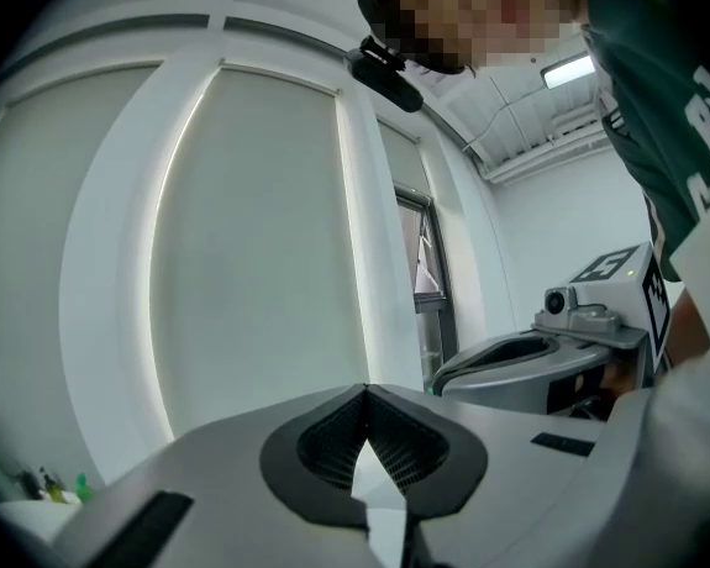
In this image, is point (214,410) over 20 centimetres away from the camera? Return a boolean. True
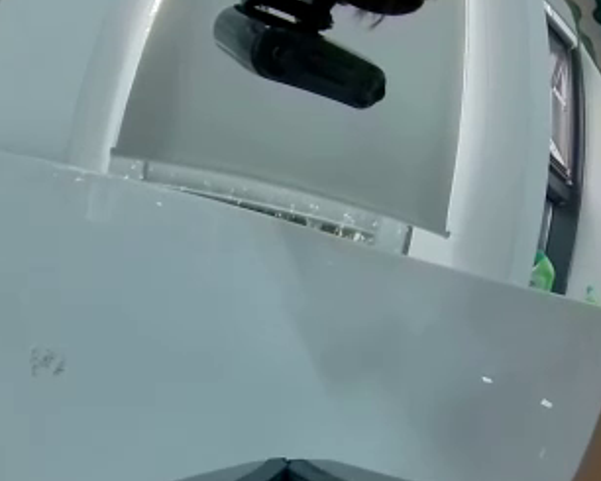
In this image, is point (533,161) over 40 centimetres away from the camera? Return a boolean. True
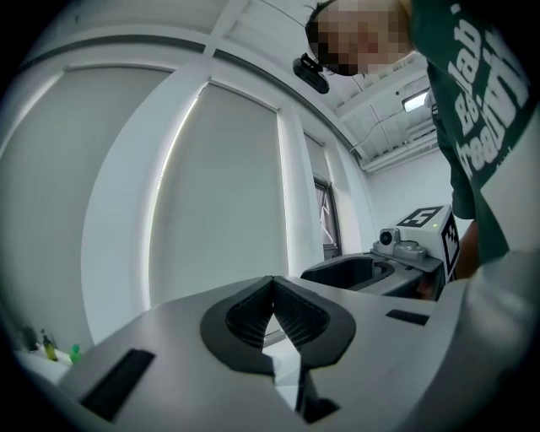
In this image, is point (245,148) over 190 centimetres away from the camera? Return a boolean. False
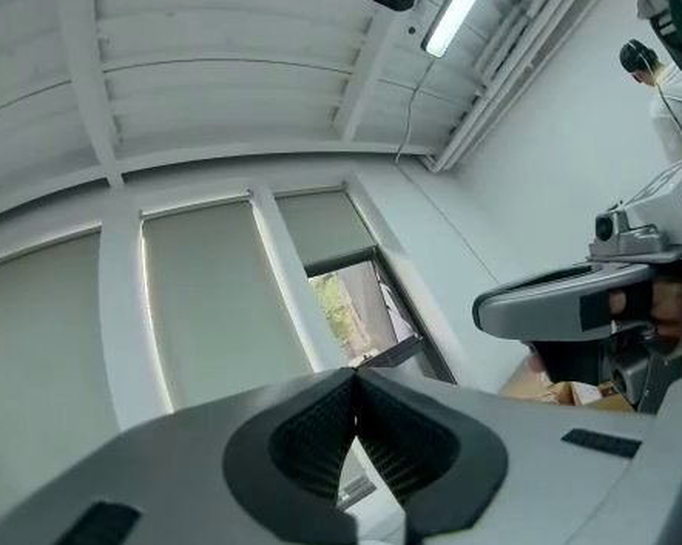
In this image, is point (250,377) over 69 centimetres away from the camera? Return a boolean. True
